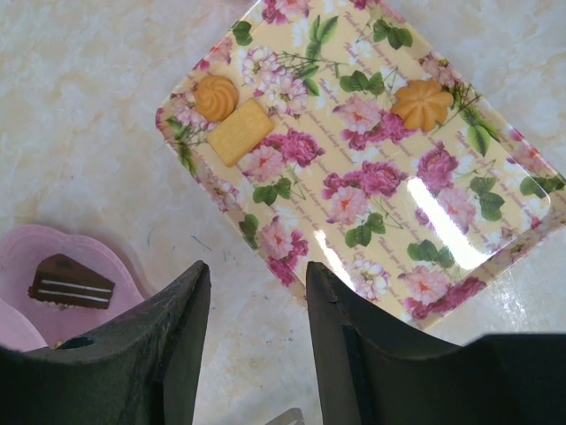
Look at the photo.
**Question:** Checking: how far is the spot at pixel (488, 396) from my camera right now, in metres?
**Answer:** 0.037 metres

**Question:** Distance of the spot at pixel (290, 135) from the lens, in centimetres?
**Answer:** 33.2 centimetres

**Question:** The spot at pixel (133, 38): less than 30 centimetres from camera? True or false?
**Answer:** false

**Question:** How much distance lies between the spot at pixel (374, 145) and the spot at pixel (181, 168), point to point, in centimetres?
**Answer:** 17.7 centimetres

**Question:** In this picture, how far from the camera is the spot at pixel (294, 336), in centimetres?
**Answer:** 34.2 centimetres

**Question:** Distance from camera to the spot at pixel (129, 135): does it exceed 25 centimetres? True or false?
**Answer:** true

